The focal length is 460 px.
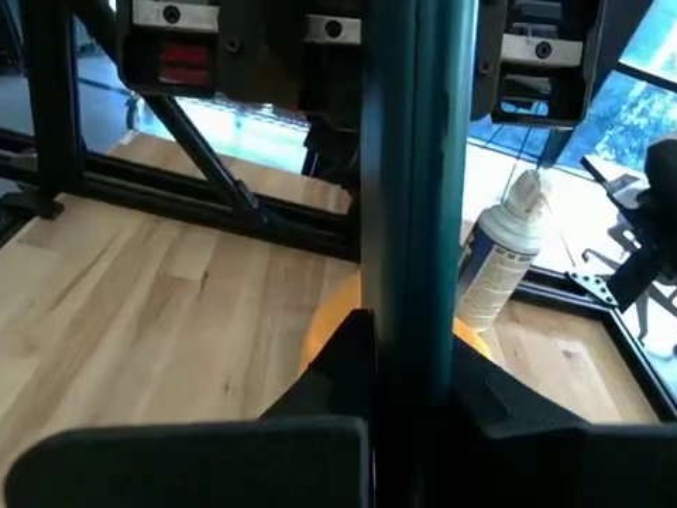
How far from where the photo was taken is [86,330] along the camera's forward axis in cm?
40.4

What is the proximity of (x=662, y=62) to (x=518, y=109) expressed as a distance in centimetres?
417.9

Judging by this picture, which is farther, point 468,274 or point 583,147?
point 583,147

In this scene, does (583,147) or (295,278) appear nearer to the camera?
(295,278)

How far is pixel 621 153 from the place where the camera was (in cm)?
371.4

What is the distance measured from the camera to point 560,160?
377.5cm

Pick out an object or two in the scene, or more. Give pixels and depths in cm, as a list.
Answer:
- teal bar (409, 185): 6.5 cm

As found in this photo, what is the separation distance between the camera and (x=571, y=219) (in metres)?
2.85

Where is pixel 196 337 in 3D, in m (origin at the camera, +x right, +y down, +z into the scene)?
(-0.131, 0.078, 0.430)

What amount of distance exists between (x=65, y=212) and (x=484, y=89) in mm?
502

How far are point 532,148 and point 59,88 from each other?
368.3 centimetres

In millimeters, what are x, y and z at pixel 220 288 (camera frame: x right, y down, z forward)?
(-124, 37, 490)

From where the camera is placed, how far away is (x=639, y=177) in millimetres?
1318

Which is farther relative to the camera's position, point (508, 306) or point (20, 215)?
point (508, 306)

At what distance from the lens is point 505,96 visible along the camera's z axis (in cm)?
18.3

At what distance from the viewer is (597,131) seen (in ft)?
11.87

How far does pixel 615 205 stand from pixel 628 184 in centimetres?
14.1

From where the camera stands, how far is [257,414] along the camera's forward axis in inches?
15.17
